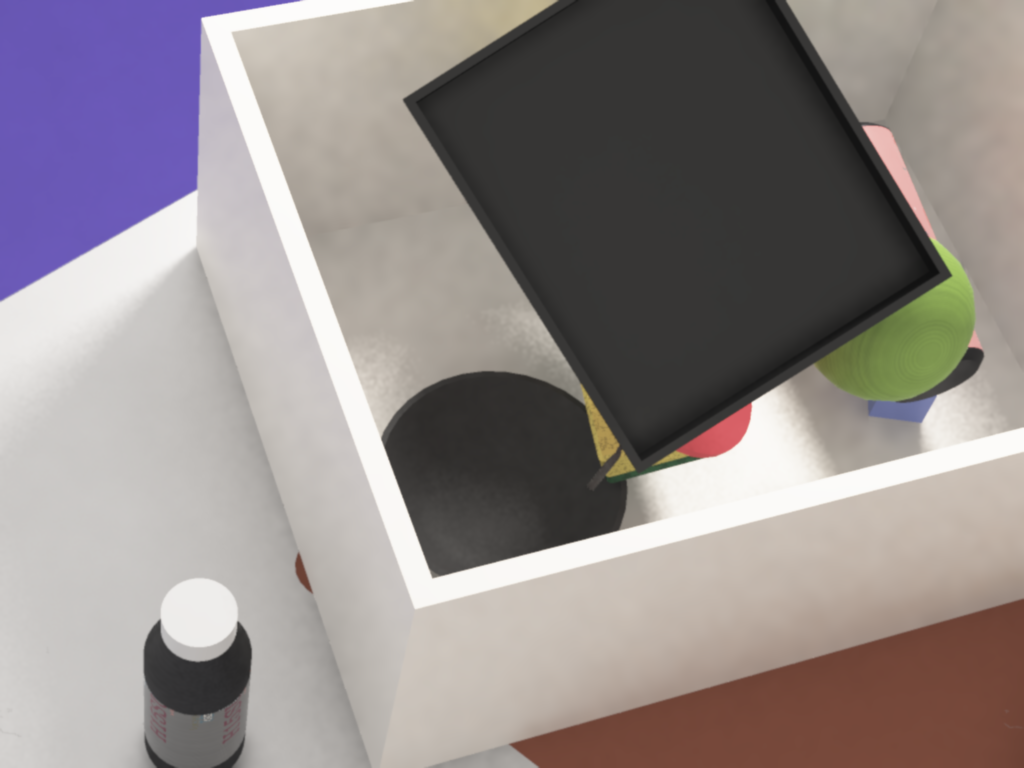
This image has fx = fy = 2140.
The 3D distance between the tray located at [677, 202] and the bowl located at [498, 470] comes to 7.4 inches.
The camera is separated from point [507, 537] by 39.8 inches.
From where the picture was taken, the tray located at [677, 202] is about 35.7 inches away.
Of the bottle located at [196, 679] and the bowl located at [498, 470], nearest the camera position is the bottle.
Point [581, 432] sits 40.4 inches from the camera.
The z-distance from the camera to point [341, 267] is 42.8 inches.
